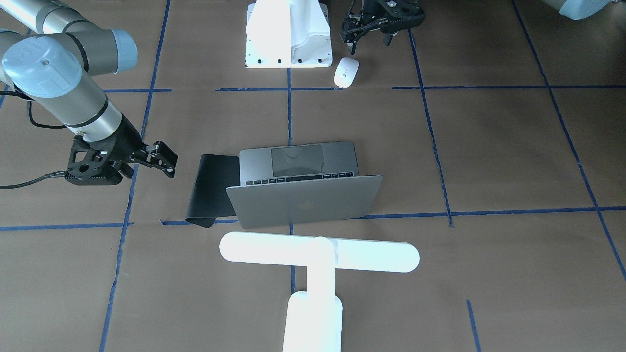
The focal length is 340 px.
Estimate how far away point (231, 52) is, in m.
1.046
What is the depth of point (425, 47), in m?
1.088
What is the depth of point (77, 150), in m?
0.884
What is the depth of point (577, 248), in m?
0.842
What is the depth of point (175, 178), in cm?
86.7
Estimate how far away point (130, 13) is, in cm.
109.2
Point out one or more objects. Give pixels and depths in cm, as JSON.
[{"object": "black mouse pad", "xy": [210, 200], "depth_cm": 83.8}, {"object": "grey laptop", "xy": [279, 187], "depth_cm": 65.1}, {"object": "white desk lamp", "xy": [313, 320], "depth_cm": 42.3}]
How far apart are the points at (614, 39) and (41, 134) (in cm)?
179.0
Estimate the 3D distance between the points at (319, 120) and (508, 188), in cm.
53.7
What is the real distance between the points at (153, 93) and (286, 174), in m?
0.464
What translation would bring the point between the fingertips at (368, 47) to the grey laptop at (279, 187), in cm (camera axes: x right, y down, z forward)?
-19.3, 32.4, -14.1
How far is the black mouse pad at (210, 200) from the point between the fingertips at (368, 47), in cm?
53.0
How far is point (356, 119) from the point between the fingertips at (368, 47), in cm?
22.3
